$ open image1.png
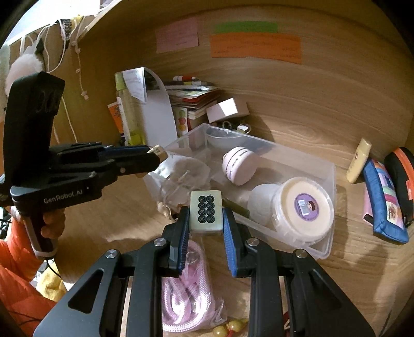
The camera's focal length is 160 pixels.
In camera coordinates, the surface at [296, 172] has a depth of 9.7 inches.
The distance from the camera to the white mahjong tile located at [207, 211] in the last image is 4.5 inches.
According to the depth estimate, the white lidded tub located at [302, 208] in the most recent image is 4.9 inches from the camera.
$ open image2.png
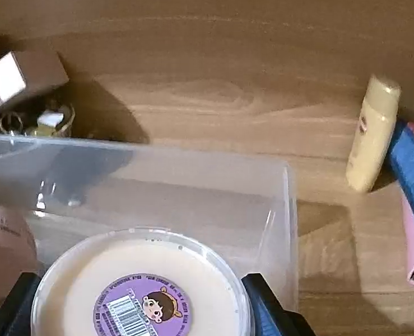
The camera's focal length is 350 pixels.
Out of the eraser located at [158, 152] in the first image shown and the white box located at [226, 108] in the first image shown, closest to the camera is the eraser.
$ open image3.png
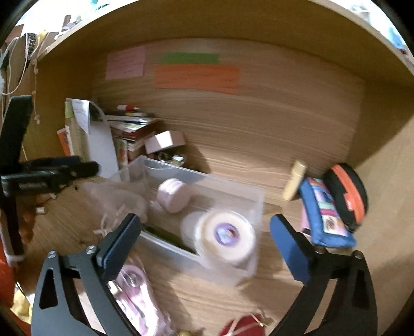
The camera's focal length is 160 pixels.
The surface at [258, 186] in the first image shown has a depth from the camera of 8.9 inches.
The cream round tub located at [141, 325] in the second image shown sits 3.6 inches from the camera.
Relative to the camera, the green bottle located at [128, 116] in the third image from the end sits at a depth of 13.8 inches.
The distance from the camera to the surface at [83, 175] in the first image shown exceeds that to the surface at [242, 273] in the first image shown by 1.1 inches.
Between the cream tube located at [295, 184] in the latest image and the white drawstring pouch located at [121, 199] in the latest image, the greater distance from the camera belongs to the cream tube.
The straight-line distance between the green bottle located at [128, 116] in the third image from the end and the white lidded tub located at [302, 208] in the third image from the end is 15.7 inches.
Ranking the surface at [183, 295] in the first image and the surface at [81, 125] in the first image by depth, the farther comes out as the surface at [81, 125] in the first image.
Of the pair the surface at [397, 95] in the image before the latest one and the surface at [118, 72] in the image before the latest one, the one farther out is the surface at [118, 72] in the image before the latest one.
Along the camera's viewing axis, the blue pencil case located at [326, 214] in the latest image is 8.8 inches out.
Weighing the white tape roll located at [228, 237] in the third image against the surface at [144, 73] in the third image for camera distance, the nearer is the white tape roll located at [228, 237] in the third image.
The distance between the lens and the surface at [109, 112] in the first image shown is 15.2 inches.
